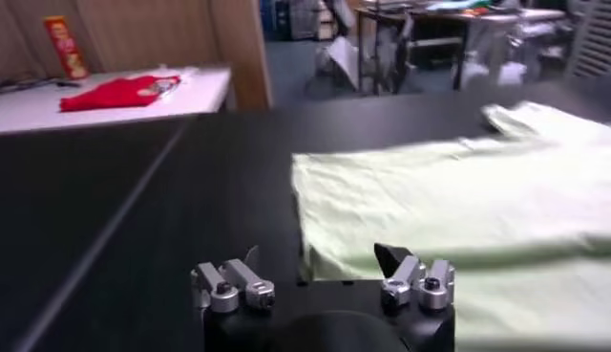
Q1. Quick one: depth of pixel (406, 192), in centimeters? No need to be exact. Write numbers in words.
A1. Forty-one centimetres

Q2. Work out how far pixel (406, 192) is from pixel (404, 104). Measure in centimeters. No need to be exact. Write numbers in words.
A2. Thirty-two centimetres

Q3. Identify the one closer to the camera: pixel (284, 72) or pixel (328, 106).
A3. Pixel (328, 106)

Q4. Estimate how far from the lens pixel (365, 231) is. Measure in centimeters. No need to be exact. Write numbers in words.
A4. Thirty-five centimetres

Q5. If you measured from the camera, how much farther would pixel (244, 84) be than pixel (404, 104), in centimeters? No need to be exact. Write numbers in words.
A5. Fifty-nine centimetres

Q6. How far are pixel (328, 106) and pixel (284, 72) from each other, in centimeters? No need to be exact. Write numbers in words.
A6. Three hundred seventy-two centimetres

